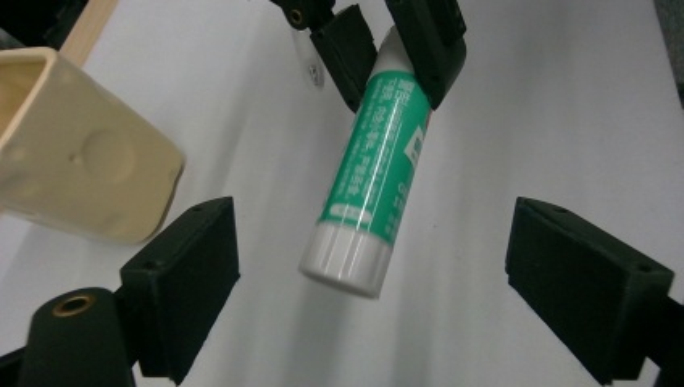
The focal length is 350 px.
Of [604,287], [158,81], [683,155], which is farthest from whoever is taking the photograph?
[158,81]

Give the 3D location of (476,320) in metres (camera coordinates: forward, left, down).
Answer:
(0.177, -0.070, 0.065)

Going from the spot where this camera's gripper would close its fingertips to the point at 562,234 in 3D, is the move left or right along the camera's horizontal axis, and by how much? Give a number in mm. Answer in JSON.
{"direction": "right", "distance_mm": 38}

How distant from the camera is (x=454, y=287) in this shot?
0.186 meters

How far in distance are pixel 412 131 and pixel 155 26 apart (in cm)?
36.9

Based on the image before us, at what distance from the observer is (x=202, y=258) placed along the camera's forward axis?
7.8 cm

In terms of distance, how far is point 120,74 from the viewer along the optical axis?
13.59 inches

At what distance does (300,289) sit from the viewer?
20.8cm

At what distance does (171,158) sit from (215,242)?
0.642 ft

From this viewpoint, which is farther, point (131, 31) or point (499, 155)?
point (131, 31)

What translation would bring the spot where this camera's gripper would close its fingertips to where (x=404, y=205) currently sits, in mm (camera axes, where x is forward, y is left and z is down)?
(-7, -9, -3)

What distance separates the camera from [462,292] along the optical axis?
0.604ft

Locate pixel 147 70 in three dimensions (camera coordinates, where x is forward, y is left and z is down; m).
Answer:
(0.337, 0.187, -0.119)

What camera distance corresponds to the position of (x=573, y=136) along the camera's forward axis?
7.93 inches

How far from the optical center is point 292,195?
0.236 metres

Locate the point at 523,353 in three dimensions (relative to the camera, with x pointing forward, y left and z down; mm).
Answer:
(166, -88, 77)

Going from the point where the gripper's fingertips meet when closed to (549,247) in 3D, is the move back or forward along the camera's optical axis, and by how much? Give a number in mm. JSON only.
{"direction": "back", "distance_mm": 33}

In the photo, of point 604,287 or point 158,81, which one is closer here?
point 604,287

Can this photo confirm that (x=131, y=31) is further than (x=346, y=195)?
Yes

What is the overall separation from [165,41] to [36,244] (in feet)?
0.714

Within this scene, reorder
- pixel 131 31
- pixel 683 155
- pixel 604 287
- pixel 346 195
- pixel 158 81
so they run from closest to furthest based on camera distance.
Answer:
pixel 604 287
pixel 346 195
pixel 683 155
pixel 158 81
pixel 131 31

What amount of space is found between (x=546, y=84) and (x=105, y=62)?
40.7 centimetres

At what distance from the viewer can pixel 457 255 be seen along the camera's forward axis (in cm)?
19.2

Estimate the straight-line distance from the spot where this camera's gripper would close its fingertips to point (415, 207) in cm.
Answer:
10.4

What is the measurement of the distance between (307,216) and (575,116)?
173mm

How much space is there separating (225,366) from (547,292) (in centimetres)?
18.4

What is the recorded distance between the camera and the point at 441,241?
0.198 meters
